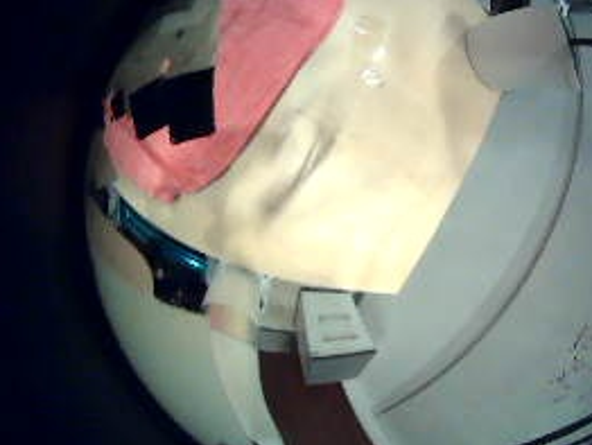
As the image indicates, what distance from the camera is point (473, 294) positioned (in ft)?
1.32

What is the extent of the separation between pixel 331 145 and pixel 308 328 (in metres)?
1.06

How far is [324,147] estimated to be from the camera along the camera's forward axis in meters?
0.23

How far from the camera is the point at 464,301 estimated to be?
43.8cm

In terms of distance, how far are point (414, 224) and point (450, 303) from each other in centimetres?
60.8

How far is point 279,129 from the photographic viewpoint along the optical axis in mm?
220

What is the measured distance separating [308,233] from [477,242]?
715 mm

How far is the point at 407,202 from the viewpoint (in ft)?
0.83

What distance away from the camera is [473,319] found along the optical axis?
378mm

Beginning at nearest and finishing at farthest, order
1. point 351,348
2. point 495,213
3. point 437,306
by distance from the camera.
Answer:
point 495,213
point 437,306
point 351,348

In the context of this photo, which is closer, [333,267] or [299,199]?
[299,199]

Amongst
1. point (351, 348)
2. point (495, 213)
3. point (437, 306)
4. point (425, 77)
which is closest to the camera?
point (425, 77)

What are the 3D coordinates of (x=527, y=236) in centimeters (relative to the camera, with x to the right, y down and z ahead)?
(76.1, 9.4, 20.4)

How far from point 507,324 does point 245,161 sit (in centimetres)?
89.0

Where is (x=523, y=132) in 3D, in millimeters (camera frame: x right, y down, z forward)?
(904, -398, 188)

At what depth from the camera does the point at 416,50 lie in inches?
5.44

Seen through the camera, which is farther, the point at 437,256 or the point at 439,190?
the point at 437,256

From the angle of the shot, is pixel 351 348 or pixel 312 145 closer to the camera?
pixel 312 145

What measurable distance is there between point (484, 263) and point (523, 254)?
16.9 centimetres

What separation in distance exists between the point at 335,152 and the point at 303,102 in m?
0.08

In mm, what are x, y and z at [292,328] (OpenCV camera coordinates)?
(-121, 971, 1561)

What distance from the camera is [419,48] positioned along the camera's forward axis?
0.14m

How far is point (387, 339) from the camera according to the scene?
2.767ft
